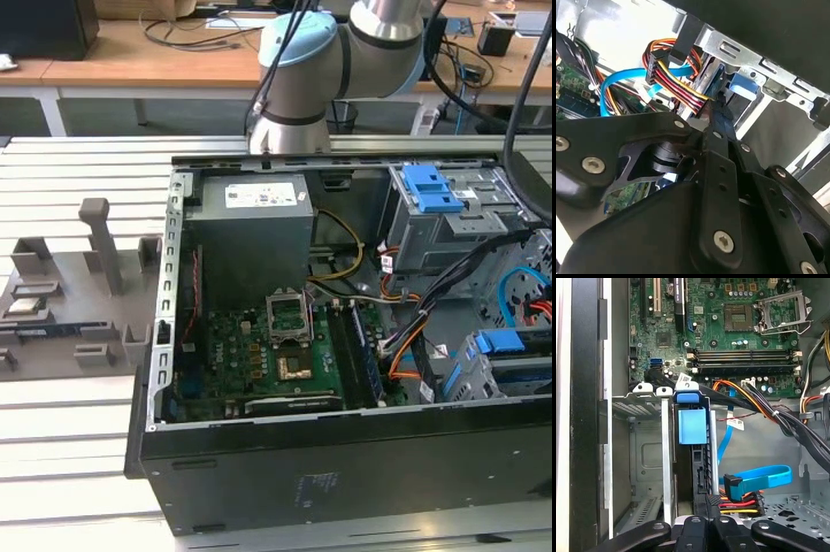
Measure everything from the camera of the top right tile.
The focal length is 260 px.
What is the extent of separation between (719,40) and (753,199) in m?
0.08

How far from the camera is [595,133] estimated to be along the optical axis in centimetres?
8.7

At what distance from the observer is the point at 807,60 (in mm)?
125

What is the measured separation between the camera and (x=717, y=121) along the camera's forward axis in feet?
0.46

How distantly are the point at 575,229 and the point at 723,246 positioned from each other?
3.8 cm

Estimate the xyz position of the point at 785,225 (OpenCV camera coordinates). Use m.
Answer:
(0.030, 0.029, 0.083)

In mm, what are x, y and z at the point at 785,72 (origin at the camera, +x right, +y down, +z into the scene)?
(50, -35, 135)

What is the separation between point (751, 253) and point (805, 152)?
0.11 m

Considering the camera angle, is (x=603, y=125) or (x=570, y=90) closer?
(x=603, y=125)

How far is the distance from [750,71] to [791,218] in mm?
88

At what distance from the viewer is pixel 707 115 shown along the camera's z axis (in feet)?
0.49

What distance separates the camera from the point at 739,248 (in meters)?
0.07

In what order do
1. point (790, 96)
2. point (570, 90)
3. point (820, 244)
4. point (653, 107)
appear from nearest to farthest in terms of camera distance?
point (820, 244) < point (790, 96) < point (653, 107) < point (570, 90)

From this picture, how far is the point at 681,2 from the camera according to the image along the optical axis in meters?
0.12

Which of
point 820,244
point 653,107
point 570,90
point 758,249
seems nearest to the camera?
point 758,249

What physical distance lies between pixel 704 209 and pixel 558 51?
0.583ft

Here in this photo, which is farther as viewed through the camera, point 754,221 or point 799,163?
point 799,163

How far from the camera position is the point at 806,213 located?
4.11 inches

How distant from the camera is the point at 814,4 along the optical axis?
0.11 m

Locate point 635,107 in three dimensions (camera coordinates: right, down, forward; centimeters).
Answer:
(-6.3, -3.2, 28.1)

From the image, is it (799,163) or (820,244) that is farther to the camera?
(799,163)

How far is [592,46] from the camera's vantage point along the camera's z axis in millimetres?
310

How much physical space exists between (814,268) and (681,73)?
0.17m
